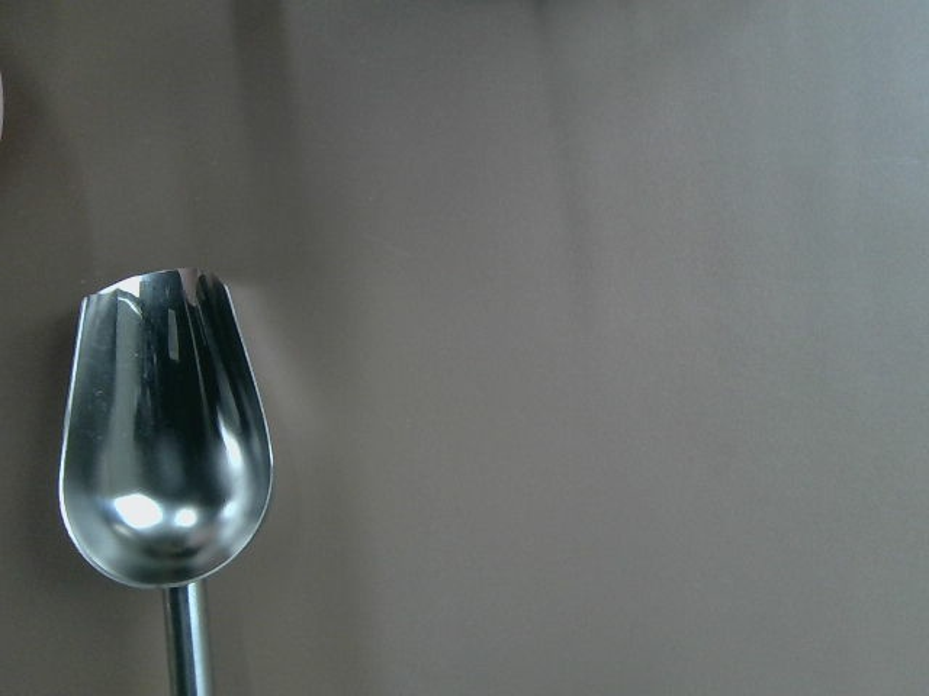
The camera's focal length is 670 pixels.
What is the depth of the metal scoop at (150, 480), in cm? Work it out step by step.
True size ≈ 9.3 cm
Edge pixels: (60, 474), (270, 489)
Size in the image = sqrt((270 - 60)^2 + (489 - 474)^2) = 211 px
Depth = focal length * true size / size in the image = 670 * 9.3 / 211 = 29.5 cm
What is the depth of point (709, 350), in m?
0.338
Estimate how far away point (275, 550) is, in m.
0.342
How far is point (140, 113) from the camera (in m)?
0.330
